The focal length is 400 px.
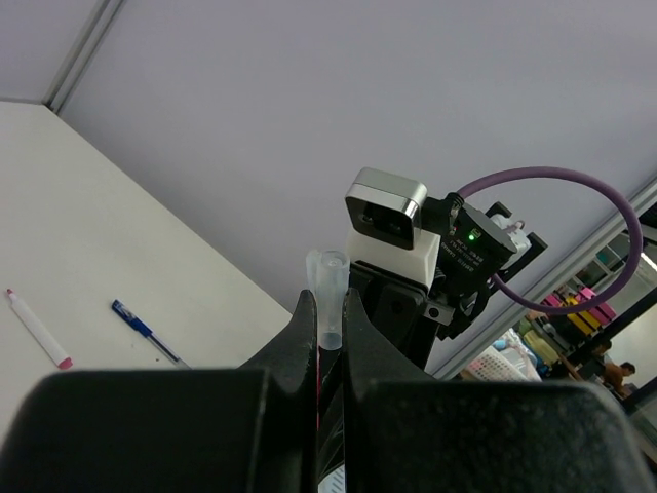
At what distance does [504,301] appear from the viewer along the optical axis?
86.5 cm

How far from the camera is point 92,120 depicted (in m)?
0.852

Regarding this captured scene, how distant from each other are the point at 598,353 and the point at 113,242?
5.690 meters

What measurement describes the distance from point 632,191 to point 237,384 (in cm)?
93.1

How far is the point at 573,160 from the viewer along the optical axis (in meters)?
0.755

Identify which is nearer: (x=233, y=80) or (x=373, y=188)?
(x=373, y=188)

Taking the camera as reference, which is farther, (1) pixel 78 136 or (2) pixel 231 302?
(1) pixel 78 136

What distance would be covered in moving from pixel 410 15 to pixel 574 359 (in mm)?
4836

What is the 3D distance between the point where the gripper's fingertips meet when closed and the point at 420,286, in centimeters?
10.5

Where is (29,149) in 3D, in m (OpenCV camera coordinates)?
(-0.502, -0.163, 0.655)

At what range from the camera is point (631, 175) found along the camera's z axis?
2.458 feet

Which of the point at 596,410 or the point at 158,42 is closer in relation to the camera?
the point at 596,410

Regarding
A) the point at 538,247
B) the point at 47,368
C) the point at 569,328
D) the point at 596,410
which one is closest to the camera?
the point at 596,410

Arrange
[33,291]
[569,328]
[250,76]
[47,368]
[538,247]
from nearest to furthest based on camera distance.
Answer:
[47,368]
[33,291]
[538,247]
[250,76]
[569,328]

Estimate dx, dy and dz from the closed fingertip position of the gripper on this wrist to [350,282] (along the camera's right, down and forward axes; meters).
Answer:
(0.011, 0.001, 0.084)

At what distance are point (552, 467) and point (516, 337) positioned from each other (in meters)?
1.273

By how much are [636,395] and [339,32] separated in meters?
5.002

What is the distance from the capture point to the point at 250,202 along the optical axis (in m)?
0.858

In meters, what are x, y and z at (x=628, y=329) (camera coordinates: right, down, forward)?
(3.595, 0.985, 4.862)

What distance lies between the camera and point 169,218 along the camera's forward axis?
0.801m

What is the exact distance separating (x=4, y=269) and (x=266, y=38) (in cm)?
58.2

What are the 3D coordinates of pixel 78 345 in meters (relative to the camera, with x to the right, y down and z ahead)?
(-0.287, 0.109, 0.447)

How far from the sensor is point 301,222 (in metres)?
0.856

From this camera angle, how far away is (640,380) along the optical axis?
14.381 ft

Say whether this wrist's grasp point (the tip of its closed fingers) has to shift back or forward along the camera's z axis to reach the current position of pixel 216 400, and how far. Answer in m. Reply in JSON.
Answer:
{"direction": "back", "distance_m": 0.116}

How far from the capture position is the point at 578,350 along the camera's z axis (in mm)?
4931

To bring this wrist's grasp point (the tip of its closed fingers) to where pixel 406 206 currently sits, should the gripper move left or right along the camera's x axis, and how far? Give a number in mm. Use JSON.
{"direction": "right", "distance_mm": 39}
